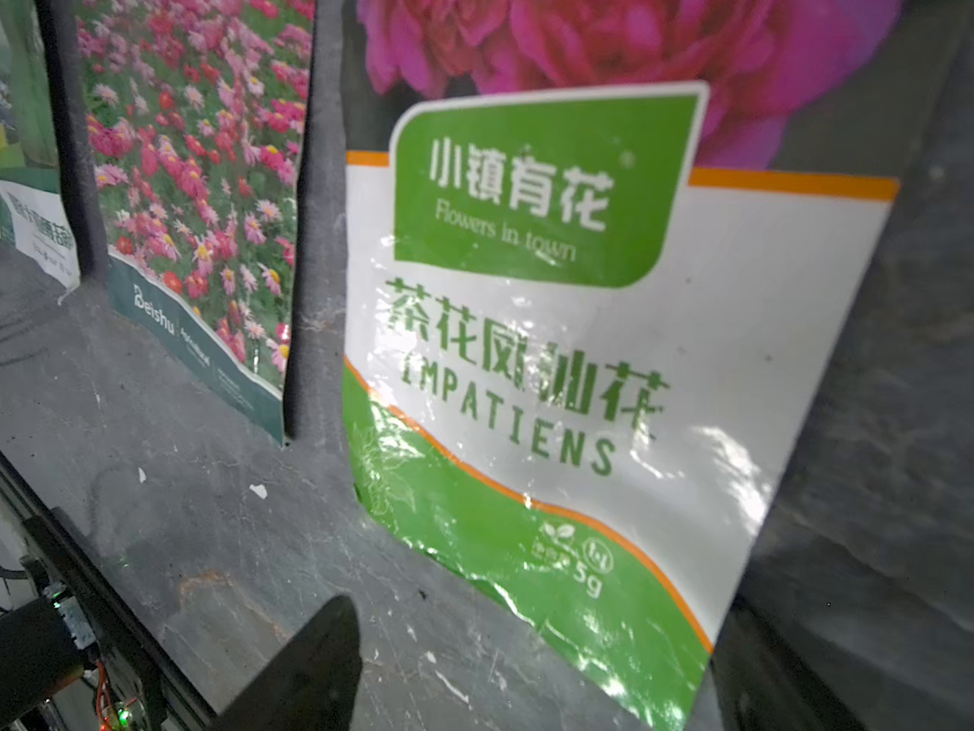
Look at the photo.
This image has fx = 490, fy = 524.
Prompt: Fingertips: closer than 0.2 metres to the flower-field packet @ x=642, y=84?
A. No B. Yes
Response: B.

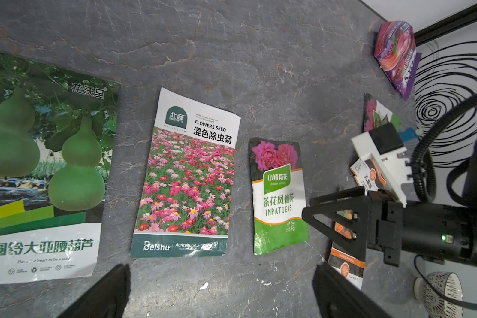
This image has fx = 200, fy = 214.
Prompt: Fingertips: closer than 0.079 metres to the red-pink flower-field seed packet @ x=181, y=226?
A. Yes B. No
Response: B.

